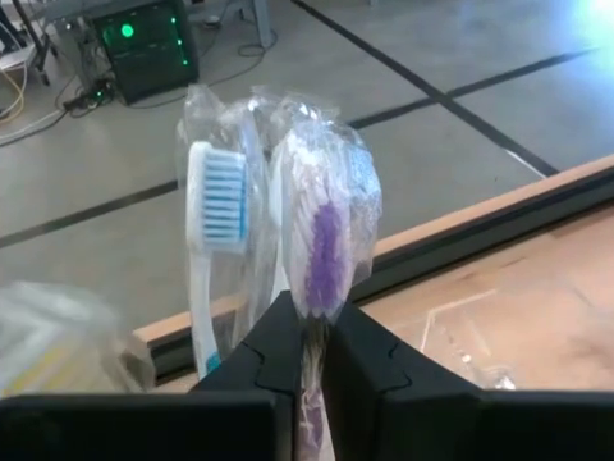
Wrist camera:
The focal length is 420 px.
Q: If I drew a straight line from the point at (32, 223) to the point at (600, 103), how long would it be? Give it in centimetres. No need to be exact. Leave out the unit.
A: 264
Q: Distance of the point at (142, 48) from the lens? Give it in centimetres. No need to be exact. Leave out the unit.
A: 240
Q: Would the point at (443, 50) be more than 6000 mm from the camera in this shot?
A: No.
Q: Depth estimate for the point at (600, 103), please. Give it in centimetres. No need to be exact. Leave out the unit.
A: 199
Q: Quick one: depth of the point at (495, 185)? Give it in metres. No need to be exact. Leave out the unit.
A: 1.66
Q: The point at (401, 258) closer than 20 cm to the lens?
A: No.
